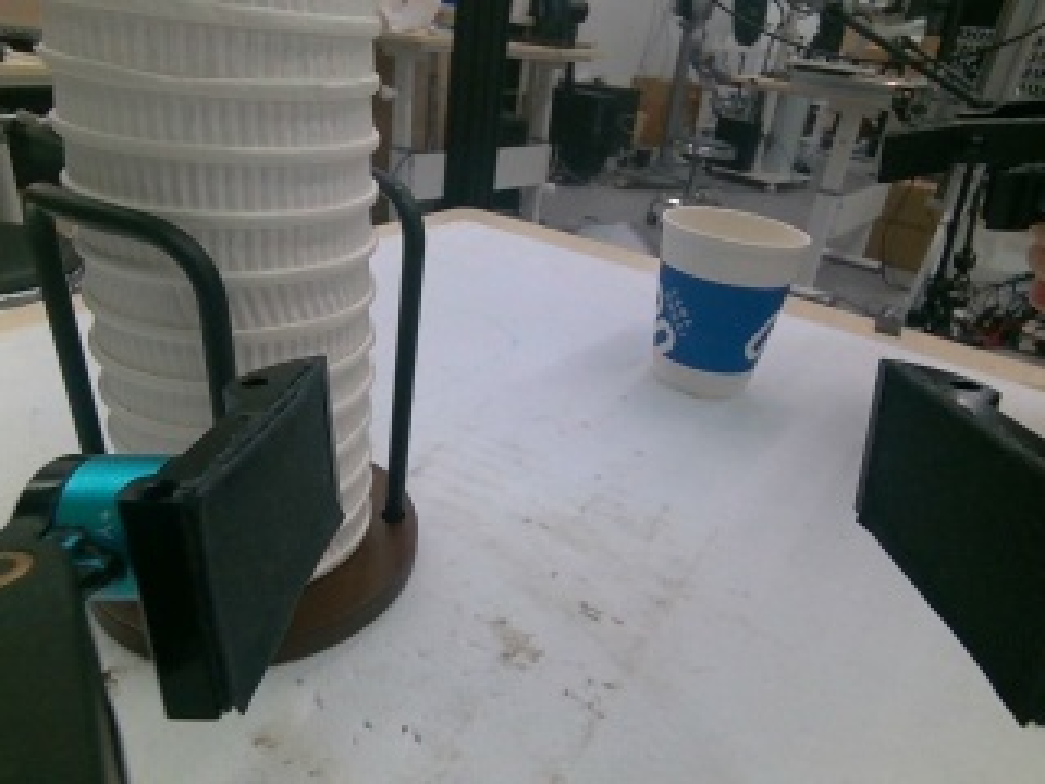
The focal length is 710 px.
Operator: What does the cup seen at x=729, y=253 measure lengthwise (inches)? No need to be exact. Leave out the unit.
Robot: 4
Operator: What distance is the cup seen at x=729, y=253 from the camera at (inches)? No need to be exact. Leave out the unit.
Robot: 14
